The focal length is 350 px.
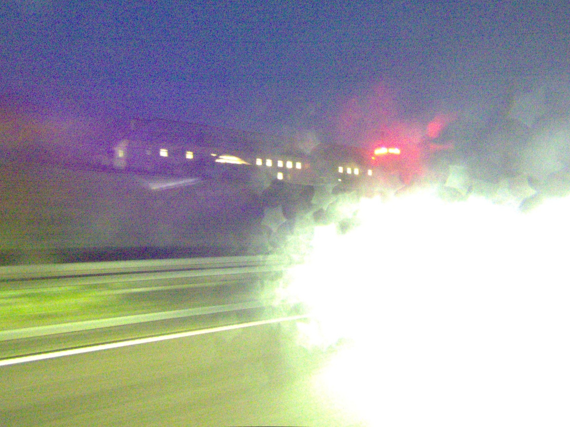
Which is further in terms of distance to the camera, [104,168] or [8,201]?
[104,168]

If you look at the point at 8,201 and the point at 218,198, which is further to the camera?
the point at 218,198

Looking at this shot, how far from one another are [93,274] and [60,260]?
1078mm

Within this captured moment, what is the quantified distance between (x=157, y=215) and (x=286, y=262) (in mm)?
2537

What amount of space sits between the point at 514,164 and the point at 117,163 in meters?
13.3

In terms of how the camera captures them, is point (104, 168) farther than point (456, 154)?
No

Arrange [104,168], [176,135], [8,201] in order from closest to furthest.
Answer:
[8,201]
[104,168]
[176,135]

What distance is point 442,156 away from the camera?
23123 millimetres

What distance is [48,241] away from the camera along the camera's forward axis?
5.41m

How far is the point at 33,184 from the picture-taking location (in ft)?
17.4

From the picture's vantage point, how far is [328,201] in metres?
8.56

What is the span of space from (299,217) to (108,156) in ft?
13.6

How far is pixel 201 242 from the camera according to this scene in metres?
6.82

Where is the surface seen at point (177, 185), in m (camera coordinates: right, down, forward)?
(-2.02, -0.50, 6.51)

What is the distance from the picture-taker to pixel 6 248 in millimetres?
5116

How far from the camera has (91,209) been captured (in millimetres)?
5744

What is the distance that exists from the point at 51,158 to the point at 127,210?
4.51ft

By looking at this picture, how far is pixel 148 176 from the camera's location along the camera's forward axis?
6.22 metres

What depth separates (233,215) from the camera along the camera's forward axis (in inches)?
282

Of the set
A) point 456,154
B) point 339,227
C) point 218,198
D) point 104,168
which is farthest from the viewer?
point 456,154

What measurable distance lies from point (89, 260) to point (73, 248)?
0.30 metres

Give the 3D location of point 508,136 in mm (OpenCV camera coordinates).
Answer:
(12321, -4115, 20023)

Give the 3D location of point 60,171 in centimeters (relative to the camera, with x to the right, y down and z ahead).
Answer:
(-360, -65, 547)
